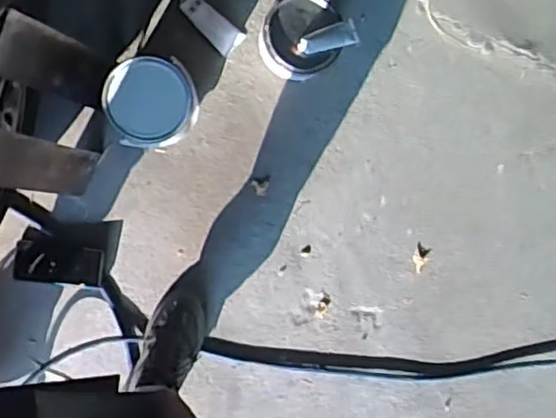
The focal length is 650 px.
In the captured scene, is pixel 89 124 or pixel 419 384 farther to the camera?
pixel 419 384

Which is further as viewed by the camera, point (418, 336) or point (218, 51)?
point (418, 336)

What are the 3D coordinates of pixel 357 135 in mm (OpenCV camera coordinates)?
(159, -148, 1288)

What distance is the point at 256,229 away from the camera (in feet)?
4.215

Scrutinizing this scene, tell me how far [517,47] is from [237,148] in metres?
0.592

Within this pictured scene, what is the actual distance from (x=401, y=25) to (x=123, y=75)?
1.799 feet

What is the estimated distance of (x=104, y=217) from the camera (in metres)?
1.242

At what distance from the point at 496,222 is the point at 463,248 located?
0.271 feet

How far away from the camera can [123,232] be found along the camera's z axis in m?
1.253

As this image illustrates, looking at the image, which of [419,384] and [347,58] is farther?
[419,384]

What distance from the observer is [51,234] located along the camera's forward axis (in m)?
1.219

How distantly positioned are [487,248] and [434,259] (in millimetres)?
109

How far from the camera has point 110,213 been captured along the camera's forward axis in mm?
1247

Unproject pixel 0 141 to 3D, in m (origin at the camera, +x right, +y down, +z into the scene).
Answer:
(-0.416, -0.102, 0.980)

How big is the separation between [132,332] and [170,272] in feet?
0.431

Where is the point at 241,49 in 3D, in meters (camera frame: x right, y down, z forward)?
(-0.070, -0.308, 1.241)

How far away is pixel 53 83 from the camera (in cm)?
116.2

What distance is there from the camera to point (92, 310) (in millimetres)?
1251

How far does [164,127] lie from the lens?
108.6cm

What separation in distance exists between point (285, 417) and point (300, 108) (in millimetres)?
616

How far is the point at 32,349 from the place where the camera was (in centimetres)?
123.7
